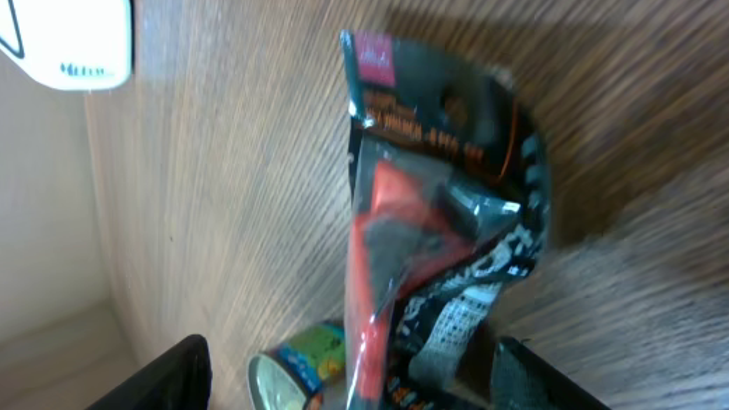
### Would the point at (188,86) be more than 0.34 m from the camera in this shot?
no

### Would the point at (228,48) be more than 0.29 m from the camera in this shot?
no

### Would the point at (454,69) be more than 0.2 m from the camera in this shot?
no

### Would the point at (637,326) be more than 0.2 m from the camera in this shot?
no

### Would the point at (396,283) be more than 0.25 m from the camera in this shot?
no

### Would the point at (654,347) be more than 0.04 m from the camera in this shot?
yes

